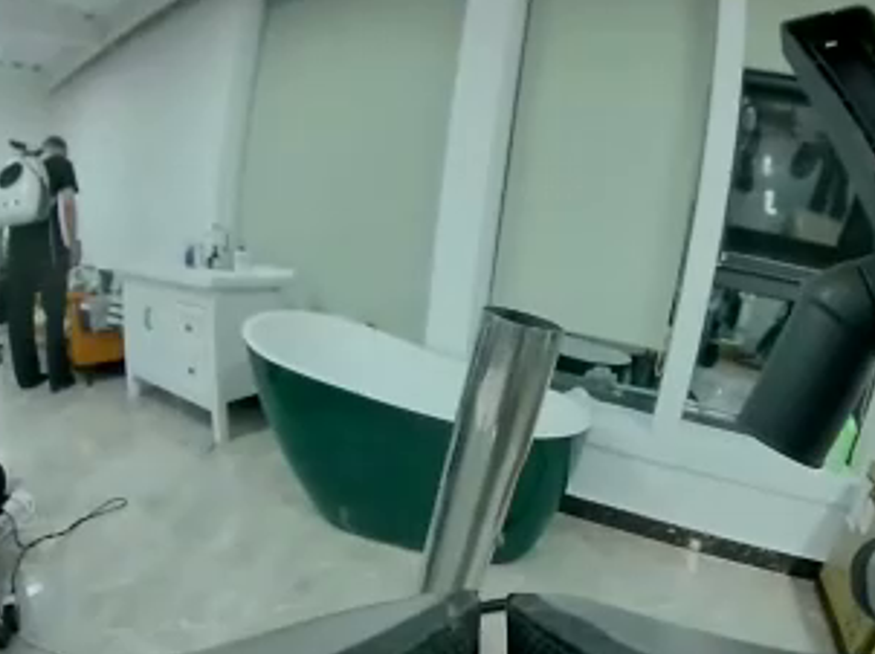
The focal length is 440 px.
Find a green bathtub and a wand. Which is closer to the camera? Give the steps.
Green bathtub: at (389, 426), depth ≈ 120.6 cm
Wand: at (496, 441), depth ≈ 15.8 cm
Compare the depths: 15.8 < 120.6
Closer: wand
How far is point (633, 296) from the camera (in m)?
1.664
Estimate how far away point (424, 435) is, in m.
1.199
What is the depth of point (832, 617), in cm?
114.8
